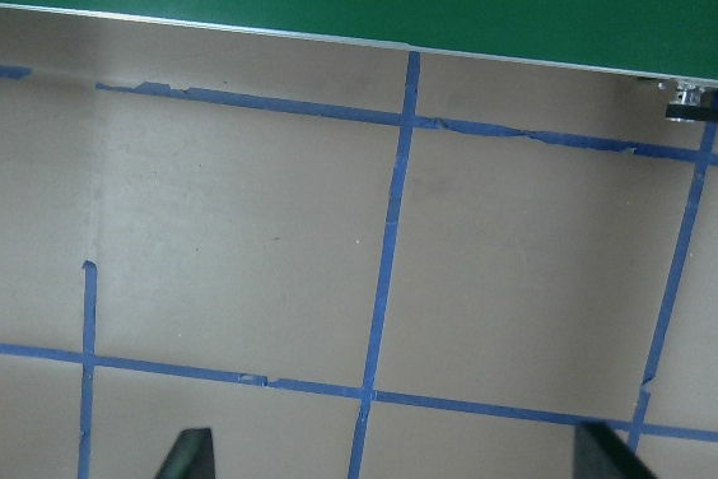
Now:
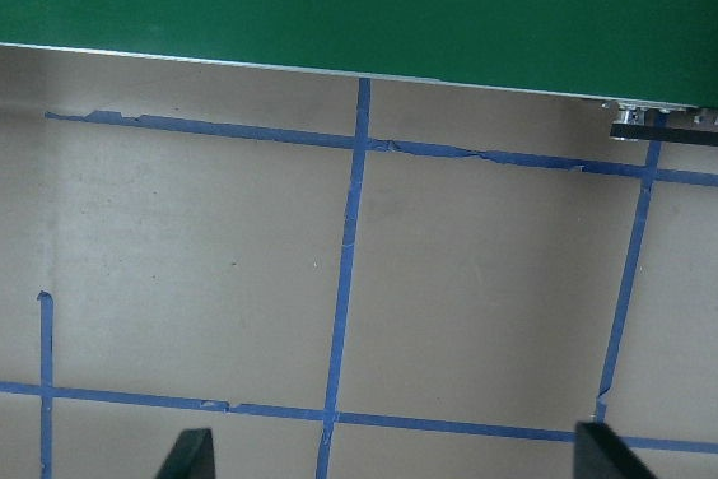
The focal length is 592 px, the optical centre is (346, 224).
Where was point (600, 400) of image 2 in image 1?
[644, 388]
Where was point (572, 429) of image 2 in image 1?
[613, 418]
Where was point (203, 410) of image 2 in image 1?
[241, 384]
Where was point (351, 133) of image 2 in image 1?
[399, 109]
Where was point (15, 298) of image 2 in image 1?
[61, 267]
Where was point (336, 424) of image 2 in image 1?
[373, 403]
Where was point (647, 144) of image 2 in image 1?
[703, 126]
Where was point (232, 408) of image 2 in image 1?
[270, 382]
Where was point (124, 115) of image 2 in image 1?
[172, 87]
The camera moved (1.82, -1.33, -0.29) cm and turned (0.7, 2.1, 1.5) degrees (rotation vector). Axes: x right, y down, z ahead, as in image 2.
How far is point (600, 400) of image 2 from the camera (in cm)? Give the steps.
Same point in image 1: (644, 388)
Lens distortion: small
Corrected for the turn = (644, 388) rotated by (-0.7, -2.1, -1.5) degrees = (622, 385)
Shift in x = 622 - 600 = 22 px
Pixels from centre = 622 - 346 = 276 px
Depth = (focal length * move right - pixels from centre * move ahead) / shift = (592 * 1.82 - 276 * (-0.29)) / 22 = (1077.44 - (-80.04)) / 22 = 1157.48 / 22 = 52.6 cm
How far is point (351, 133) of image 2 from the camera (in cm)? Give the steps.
Same point in image 1: (399, 109)
Lens distortion: small
Corrected for the turn = (399, 109) rotated by (-0.7, -2.1, -1.5) degrees = (374, 116)
Shift in x = 374 - 351 = 23 px
Pixels from centre = 374 - 346 = 28 px
Depth = (focal length * move right - pixels from centre * move ahead) / shift = (592 * 1.82 - 28 * (-0.29)) / 23 = (1077.44 - (-8.12)) / 23 = 1085.56 / 23 = 47.2 cm
